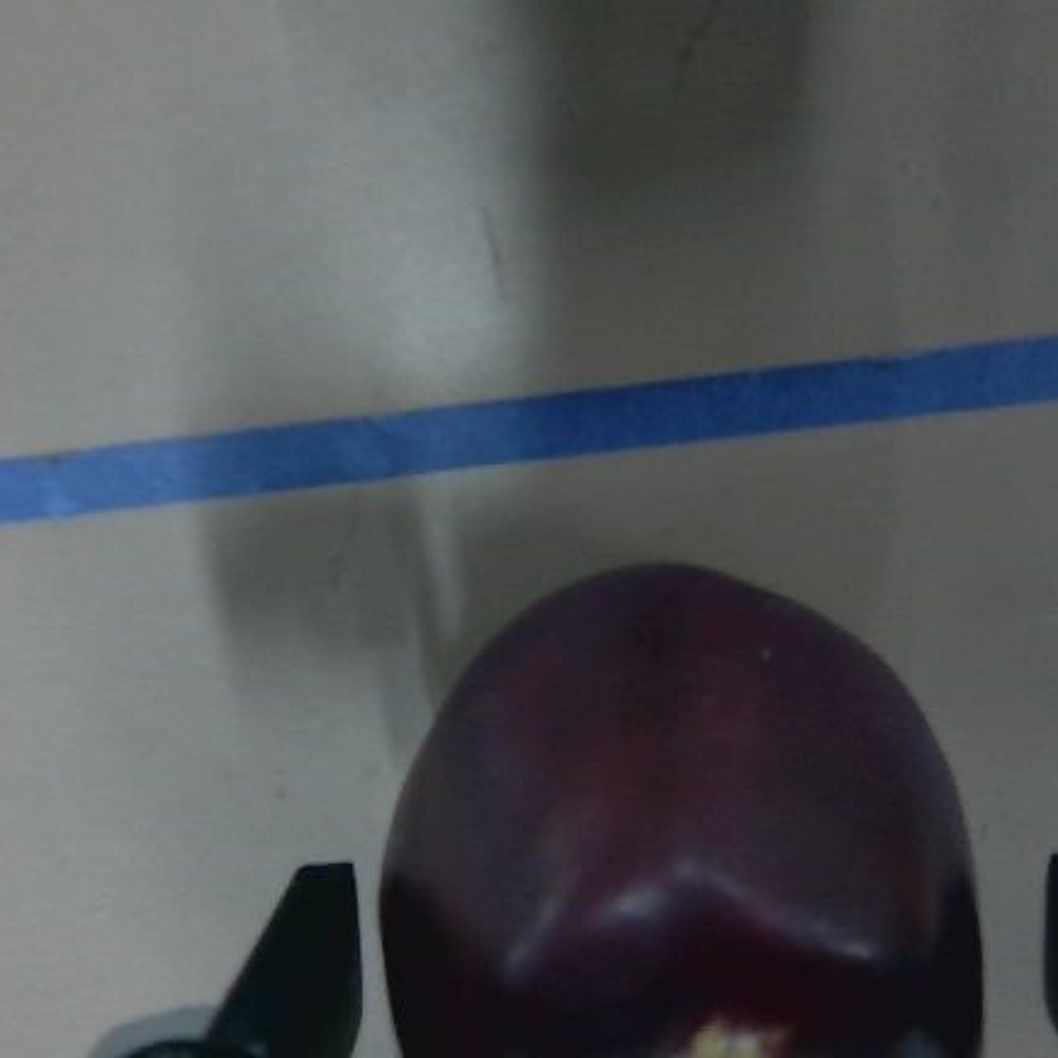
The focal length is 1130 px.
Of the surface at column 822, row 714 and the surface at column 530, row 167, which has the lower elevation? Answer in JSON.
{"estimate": "surface at column 530, row 167"}

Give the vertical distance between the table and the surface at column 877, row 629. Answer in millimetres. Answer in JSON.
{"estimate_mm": 0}

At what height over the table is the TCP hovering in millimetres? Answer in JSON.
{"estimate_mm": 25}

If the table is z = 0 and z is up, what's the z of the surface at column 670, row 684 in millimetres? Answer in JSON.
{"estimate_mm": 33}

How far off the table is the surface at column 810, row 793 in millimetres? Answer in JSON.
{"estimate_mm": 43}

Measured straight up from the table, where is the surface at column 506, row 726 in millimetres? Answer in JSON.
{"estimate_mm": 31}

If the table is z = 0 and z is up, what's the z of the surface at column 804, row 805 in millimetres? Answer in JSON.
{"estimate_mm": 44}

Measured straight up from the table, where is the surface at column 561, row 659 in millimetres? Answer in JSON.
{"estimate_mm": 24}

